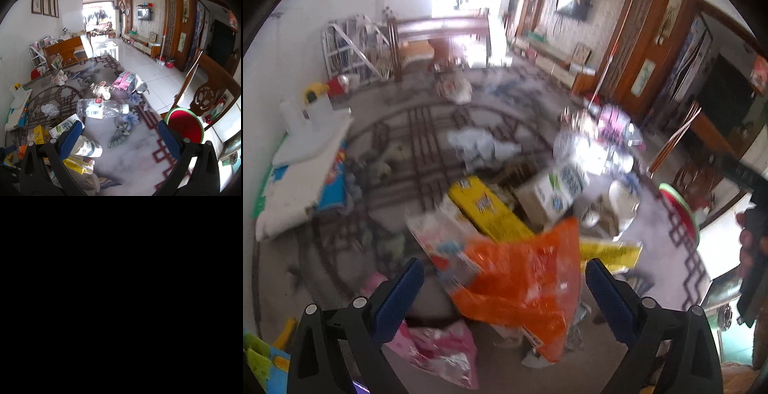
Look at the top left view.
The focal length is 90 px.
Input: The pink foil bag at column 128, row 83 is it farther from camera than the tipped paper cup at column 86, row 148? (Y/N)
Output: Y
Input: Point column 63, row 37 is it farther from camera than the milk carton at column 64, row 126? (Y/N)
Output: Y
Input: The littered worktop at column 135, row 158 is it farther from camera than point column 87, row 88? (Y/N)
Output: N
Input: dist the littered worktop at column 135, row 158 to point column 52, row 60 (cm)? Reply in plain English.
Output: The segment joining the littered worktop at column 135, row 158 and point column 52, row 60 has a length of 83.0cm.
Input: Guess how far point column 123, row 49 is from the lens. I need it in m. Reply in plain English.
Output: Point column 123, row 49 sits 2.878m from the camera.
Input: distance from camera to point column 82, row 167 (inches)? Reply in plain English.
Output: Point column 82, row 167 has a depth from the camera of 5.8in.
